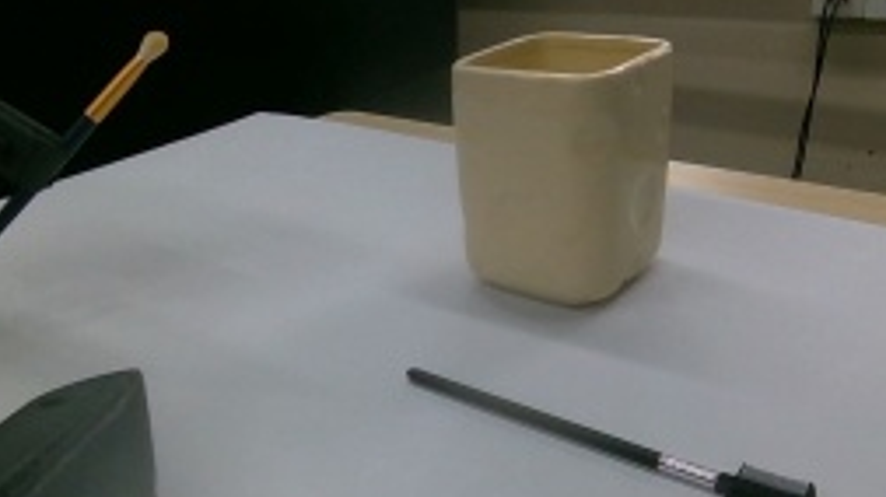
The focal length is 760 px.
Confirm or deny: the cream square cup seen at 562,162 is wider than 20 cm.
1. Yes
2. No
2
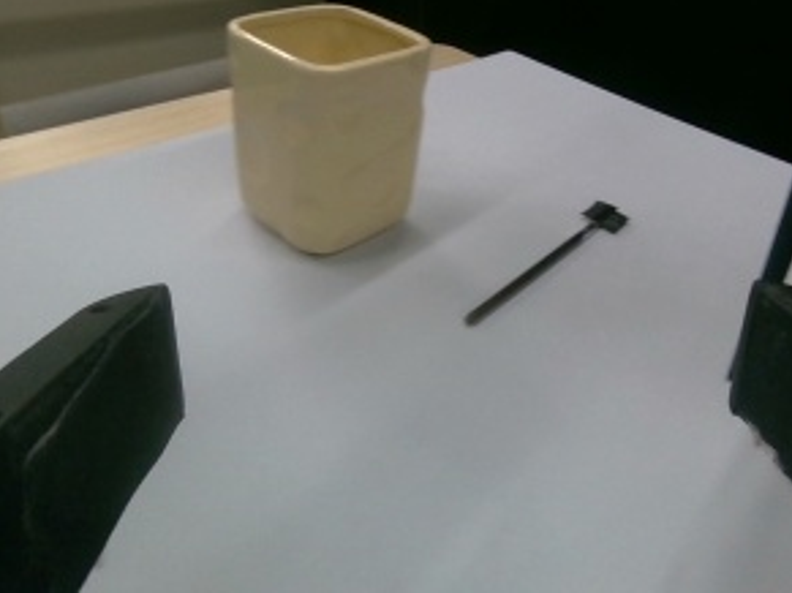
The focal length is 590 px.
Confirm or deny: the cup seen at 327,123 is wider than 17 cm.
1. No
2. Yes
1
